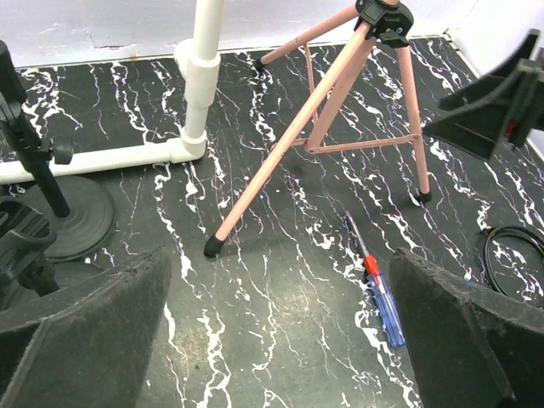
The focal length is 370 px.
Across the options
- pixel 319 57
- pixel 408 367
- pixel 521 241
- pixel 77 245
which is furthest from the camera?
pixel 319 57

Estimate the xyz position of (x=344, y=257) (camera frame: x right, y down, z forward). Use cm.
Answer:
(10.1, 7.4, 50.7)

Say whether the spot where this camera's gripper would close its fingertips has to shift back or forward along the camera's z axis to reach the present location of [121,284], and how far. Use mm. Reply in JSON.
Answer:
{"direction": "back", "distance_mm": 43}

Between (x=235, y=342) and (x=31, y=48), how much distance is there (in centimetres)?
50.8

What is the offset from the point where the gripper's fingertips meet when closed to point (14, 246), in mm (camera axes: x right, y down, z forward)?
(-154, 6, 69)

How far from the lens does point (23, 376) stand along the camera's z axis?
0.067 m

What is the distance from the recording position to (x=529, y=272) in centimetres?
56.8

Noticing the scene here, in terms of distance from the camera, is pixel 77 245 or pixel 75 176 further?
pixel 75 176

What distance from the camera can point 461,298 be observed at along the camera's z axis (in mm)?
88

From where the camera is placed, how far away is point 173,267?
0.449 meters

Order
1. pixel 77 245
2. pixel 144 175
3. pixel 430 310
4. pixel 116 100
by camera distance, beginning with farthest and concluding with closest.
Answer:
pixel 116 100 > pixel 144 175 > pixel 77 245 > pixel 430 310

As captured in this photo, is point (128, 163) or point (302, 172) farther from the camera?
point (302, 172)

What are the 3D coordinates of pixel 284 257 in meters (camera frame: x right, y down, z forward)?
(0.017, 0.070, 0.488)

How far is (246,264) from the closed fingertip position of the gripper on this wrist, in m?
0.329

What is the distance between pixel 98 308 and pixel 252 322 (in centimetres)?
36.4

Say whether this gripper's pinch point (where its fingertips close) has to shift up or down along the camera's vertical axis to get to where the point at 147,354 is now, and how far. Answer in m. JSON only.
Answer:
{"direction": "down", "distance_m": 0.033}

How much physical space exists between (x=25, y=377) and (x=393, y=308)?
0.461 meters

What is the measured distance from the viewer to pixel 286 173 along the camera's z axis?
55.5cm

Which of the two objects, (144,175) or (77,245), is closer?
(77,245)

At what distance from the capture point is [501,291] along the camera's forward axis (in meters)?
0.538

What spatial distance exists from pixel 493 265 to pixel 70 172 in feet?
2.030

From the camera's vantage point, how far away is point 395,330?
0.456 m

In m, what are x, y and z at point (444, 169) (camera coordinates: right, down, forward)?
(0.304, -0.061, 0.637)

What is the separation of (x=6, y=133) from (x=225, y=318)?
0.282 meters

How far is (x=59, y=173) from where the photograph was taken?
0.456 m

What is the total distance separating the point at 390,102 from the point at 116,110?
1.572ft

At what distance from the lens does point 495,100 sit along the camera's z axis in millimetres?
338
